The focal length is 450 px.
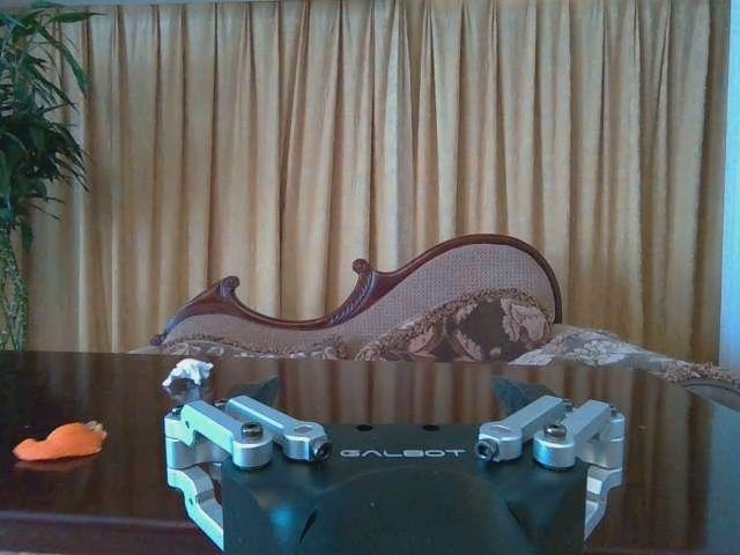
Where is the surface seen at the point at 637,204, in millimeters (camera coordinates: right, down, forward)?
(1380, -386, 2274)

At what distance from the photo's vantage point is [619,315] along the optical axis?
2331mm

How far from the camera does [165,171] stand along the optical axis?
2.46m

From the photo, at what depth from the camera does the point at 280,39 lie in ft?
7.86

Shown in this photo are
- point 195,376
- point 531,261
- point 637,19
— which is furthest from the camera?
point 637,19

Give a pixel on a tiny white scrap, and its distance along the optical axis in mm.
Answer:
(189, 371), 557 mm

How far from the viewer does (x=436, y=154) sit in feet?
7.81

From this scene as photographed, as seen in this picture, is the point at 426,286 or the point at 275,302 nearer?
the point at 426,286

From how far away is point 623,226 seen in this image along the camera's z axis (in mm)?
2324

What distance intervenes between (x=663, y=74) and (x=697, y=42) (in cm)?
22.1

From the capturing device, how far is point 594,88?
7.616 ft

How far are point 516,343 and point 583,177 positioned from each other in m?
1.26

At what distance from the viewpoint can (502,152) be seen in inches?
93.45

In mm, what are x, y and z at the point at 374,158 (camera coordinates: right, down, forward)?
(47, -640, 2387)

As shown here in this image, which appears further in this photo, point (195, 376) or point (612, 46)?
point (612, 46)

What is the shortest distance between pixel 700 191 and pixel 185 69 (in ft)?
9.10

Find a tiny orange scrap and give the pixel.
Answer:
(60, 441)

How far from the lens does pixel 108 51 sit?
8.049ft

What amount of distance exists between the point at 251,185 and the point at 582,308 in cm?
187.7
